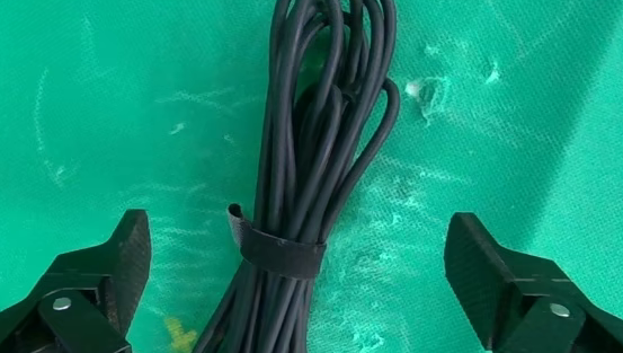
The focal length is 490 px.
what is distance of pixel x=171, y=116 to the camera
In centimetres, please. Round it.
Roughly 18 centimetres.

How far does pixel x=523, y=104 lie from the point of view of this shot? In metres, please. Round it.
Roughly 0.18 metres.

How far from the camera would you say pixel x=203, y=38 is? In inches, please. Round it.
Roughly 7 inches.

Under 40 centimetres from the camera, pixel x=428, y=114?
Yes.

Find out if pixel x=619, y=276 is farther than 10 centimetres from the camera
Yes.

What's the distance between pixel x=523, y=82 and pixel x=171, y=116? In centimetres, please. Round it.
Roughly 13 centimetres.

